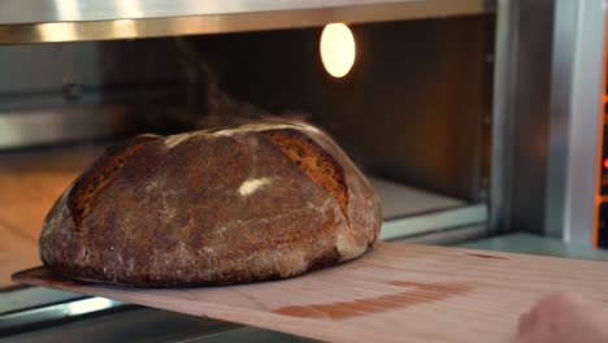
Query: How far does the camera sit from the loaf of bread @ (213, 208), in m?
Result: 1.259 m
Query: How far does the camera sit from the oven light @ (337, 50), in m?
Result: 1.606 m
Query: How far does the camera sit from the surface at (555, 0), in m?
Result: 1.540 m
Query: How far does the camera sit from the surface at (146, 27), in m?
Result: 1.325 m
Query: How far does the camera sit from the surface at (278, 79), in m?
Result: 1.706 m
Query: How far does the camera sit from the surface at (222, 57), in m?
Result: 1.742 m
